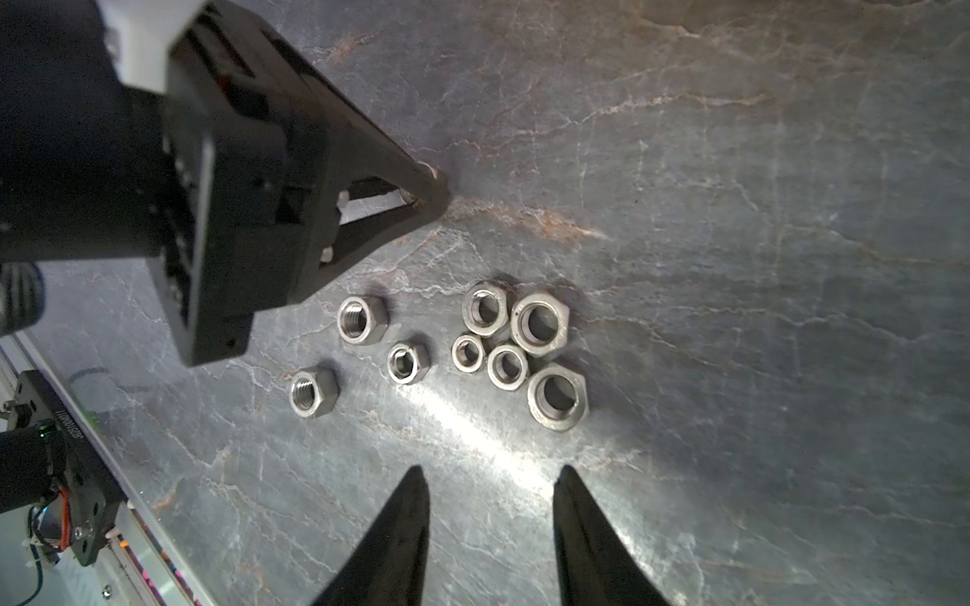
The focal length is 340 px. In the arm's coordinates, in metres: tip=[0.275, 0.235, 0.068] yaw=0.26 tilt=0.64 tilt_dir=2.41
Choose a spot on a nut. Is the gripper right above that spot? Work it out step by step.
Nut: at (557, 409)
Going straight down, the gripper lands at: (536, 429)
Gap right in the image: about 0.010 m
Gap up in the image: about 0.009 m
Image right, in the arm's axes = (cos(yaw), sin(yaw)) = (cos(0.26), sin(0.26)) = (0.966, 0.257)
Image up, in the arm's axes = (-sin(yaw), cos(yaw)) = (-0.257, 0.966)
Move = gap right * image right + gap up * image up = 0.010 * (0.966, 0.257) + 0.009 * (-0.257, 0.966) = (0.007, 0.011) m
New position = tip + move = (0.275, 0.235) + (0.007, 0.011) = (0.282, 0.246) m
Length of the move = sqrt(0.007^2 + 0.011^2) = 0.013 m
Lined up (within 0.02 m)? 0.013 < 0.02, so yes
